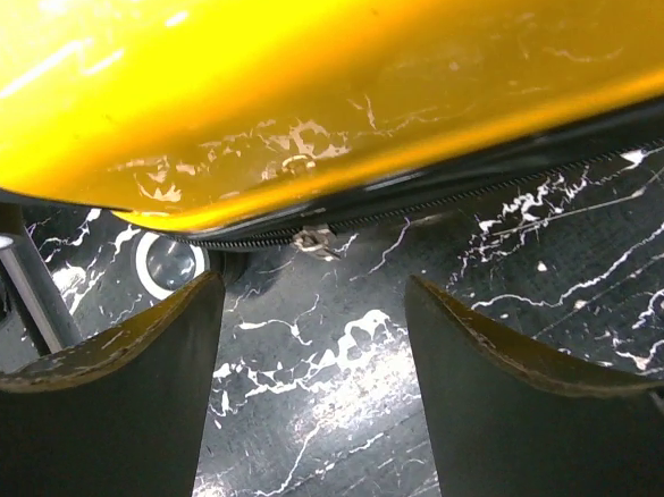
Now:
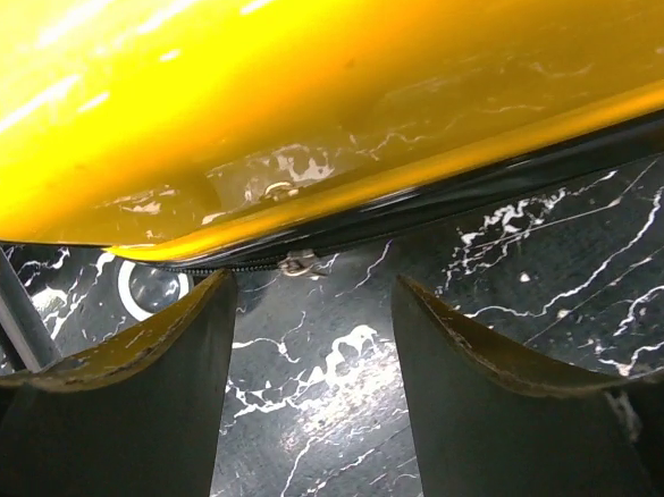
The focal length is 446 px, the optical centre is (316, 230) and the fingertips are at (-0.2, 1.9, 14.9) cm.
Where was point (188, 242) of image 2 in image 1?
[205, 212]
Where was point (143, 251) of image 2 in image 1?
[161, 219]
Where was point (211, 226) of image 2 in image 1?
[227, 197]
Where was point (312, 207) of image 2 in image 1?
[328, 180]
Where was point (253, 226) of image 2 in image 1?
[269, 198]
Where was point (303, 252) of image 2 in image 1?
[319, 227]
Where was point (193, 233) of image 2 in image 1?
[209, 203]
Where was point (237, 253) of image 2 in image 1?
[254, 225]
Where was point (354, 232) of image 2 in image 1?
[368, 208]
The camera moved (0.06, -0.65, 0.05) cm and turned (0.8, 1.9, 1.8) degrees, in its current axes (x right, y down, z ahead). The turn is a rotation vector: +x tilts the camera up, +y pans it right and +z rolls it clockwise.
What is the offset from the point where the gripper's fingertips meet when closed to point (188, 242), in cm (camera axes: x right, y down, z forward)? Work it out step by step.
Same point in image 1: (205, 212)
Lens distortion: small
Corrected for the turn = (205, 212) rotated by (-0.8, -1.9, -1.8) degrees = (189, 222)
Disparity in y = 222 − 242 = -20 px
Pixels from centre = 222 − 230 = -8 px
Depth = (focal length × move down − pixels from centre × move ahead) ÷ disparity = (446 × (-0.65) − (-8) × 0.05) ÷ (-20) = (-289.9 − (-0.4)) ÷ (-20) = -289.5 ÷ (-20) = 14.5 cm
Right of the camera = (x − centre x) × depth ÷ focal length = (188 − 316) × 14.5 ÷ 446 = -4.2 cm
Down from the camera = (y − centre y) × depth ÷ focal length = (242 − 230) × 14.5 ÷ 446 = 0.4 cm
From the fingertips = (right, down, depth) − fingertips = (-4.2, 0.4, 14.5) − (-0.2, 1.9, 14.9) = (-4.0, -1.5, -0.4) cm
Between the fingers? maybe
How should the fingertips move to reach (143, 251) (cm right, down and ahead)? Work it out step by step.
Same point in image 1: (161, 219)
Lens distortion: small
Corrected for the turn = (161, 219) rotated by (-0.8, -1.9, -1.8) degrees = (144, 230)
Disparity in y = 230 − 251 = -21 px
Pixels from centre = 230 − 230 = 0 px
Depth = (focal length × move down − pixels from centre × move ahead) ÷ disparity = (446 × (-0.65) − 0 × 0.05) ÷ (-21) = (-289.9 − 0) ÷ (-21) = -289.9 ÷ (-21) = 13.8 cm
Right of the camera = (x − centre x) × depth ÷ focal length = (143 − 316) × 13.8 ÷ 446 = -5.4 cm
Down from the camera = (y − centre y) × depth ÷ focal length = (251 − 230) × 13.8 ÷ 446 = 0.6 cm
From the fingertips = (right, down, depth) − fingertips = (-5.4, 0.6, 13.8) − (-0.2, 1.9, 14.9) = (-5.2, -1.3, -1.1) cm
Between the fingers? no
